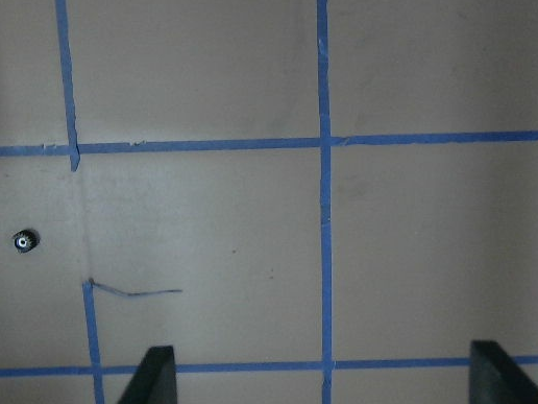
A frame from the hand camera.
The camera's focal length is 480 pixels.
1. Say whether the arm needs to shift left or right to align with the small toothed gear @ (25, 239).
Left.
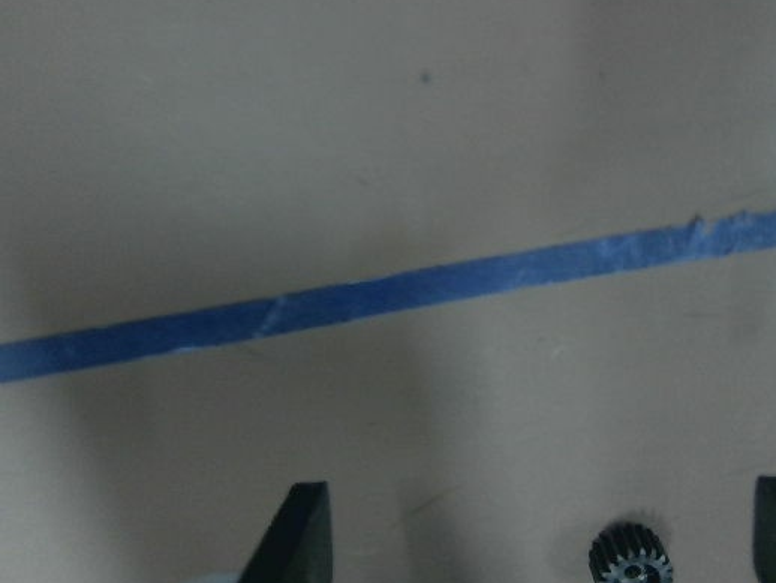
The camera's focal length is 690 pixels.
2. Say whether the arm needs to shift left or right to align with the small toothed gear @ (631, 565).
Right.
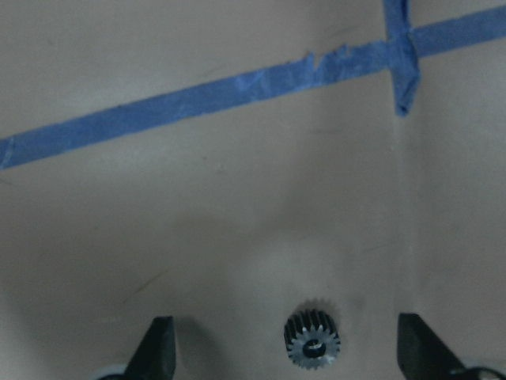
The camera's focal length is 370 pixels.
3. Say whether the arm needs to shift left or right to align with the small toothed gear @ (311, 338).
Right.
